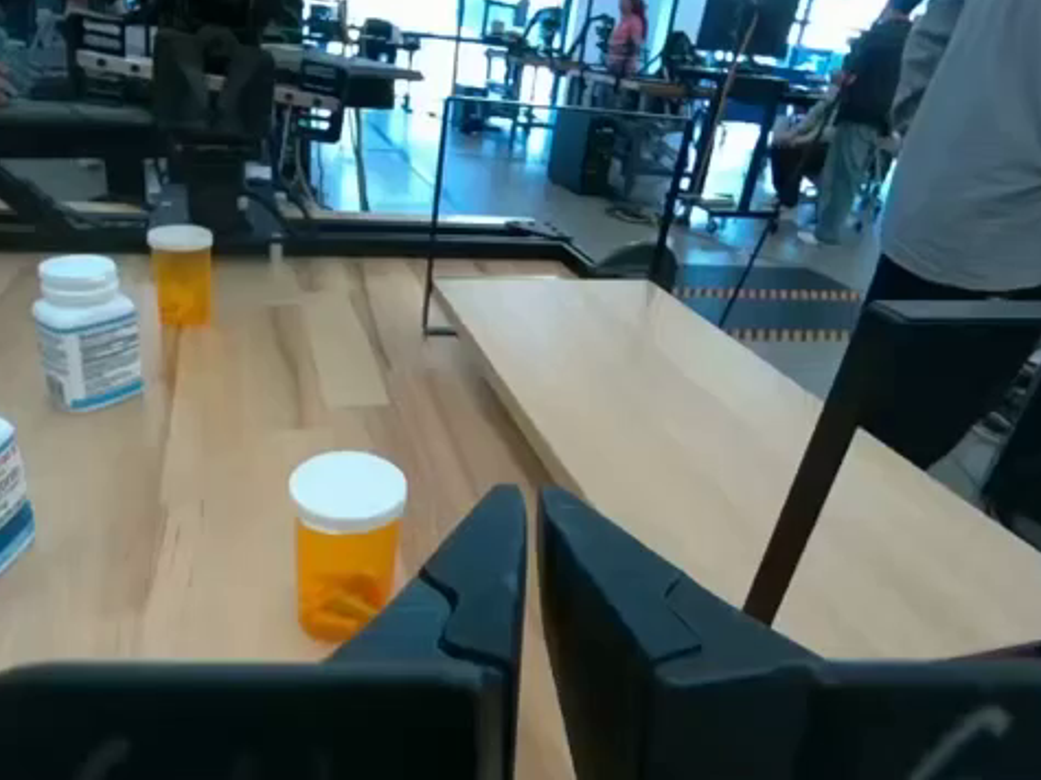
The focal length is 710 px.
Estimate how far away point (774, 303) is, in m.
2.660
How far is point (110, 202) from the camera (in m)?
0.761
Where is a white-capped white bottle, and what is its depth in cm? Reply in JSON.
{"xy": [86, 312], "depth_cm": 39.6}
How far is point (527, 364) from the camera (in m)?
0.443
